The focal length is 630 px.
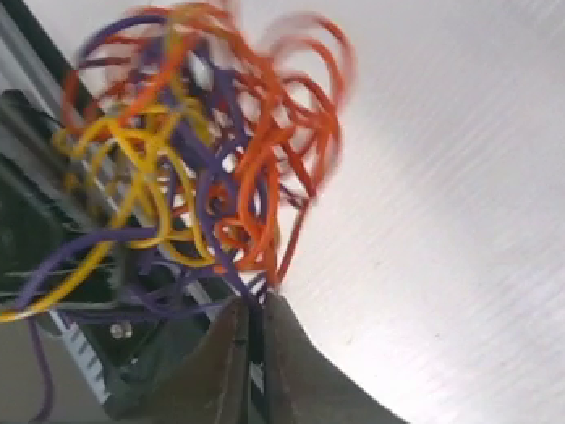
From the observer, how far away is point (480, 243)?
25.8cm

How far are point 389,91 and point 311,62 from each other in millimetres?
42

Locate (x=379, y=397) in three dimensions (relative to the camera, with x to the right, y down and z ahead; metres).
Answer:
(0.046, 0.089, 0.300)

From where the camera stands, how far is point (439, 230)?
0.268m

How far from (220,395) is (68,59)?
1.175 feet

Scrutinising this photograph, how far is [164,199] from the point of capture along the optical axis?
12.3 cm

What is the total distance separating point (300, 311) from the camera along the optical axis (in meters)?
0.320

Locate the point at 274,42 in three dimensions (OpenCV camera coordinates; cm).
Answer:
(-0.4, -8.0, 30.1)

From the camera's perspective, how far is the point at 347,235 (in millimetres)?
295

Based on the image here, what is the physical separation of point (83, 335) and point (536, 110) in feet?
1.088

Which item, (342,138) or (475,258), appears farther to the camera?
(342,138)

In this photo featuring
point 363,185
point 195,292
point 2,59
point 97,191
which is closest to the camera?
point 97,191

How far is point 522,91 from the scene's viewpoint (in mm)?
239

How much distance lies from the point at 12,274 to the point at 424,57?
19.5 cm

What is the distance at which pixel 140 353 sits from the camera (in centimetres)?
39.4

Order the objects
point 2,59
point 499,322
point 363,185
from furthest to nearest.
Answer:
point 2,59 → point 363,185 → point 499,322

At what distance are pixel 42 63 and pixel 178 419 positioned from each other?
391 millimetres

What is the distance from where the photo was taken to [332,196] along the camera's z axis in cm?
29.7

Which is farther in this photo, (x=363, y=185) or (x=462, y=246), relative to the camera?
(x=363, y=185)

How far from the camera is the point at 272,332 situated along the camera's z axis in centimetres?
11.6

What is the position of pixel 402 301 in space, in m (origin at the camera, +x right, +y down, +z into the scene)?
(0.054, 0.040, 0.284)

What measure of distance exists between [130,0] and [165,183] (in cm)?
26.3

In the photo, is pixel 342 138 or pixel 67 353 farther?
pixel 67 353
